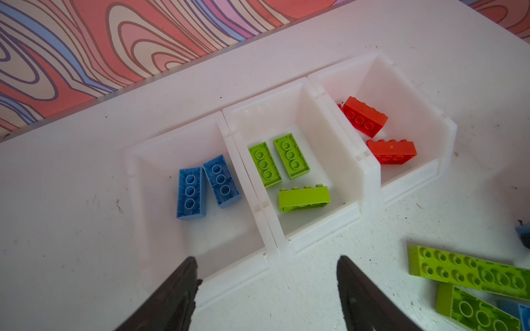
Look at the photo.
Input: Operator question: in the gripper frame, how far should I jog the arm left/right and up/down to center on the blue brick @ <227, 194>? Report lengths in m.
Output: Left 0.050 metres; down 0.059 metres.
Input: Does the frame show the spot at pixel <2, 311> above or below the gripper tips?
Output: Below.
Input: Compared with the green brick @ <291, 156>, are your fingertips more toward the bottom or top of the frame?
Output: Bottom.
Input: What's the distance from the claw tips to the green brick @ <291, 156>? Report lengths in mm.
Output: Approximately 199 millimetres.
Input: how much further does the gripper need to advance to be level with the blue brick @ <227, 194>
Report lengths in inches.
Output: Approximately 5.6 inches.
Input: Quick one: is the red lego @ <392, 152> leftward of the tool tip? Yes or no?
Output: No.
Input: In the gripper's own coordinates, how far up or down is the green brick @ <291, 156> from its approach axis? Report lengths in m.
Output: Down 0.031 metres.
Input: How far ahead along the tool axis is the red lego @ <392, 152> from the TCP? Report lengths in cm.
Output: Approximately 16.8 centimetres.
